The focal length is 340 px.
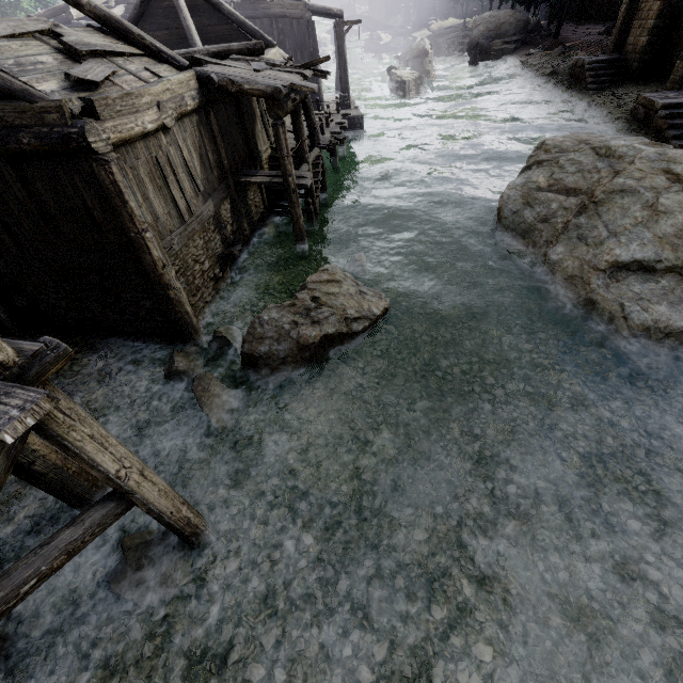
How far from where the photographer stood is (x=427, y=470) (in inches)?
271

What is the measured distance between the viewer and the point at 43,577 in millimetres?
3570

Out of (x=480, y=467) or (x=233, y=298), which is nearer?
(x=480, y=467)

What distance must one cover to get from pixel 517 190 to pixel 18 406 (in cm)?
1396

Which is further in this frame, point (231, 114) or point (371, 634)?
point (231, 114)

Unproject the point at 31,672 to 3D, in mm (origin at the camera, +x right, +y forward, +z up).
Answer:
(-4504, 4961, -4814)

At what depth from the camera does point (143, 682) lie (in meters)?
4.86

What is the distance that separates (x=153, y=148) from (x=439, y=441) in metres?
9.35

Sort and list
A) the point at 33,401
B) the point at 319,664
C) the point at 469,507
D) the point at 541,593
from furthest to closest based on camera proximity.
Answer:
the point at 469,507
the point at 541,593
the point at 319,664
the point at 33,401

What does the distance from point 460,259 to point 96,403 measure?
38.9ft

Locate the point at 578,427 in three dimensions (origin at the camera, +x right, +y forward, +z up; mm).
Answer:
(5038, 7246, -1823)

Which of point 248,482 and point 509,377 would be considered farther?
point 509,377

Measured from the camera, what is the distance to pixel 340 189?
58.0 feet

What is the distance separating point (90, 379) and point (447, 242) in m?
12.4

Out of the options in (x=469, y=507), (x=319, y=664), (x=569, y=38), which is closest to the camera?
(x=319, y=664)

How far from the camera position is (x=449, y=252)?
41.8 ft

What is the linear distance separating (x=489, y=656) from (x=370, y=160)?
2234cm

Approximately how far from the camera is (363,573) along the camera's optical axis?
18.7 feet

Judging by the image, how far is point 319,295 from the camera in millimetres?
8609

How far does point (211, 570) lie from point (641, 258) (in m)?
11.6

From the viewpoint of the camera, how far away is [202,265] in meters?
9.97

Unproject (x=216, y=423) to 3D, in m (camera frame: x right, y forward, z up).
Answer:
(-2.80, 7.62, -1.82)

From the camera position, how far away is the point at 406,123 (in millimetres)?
26750
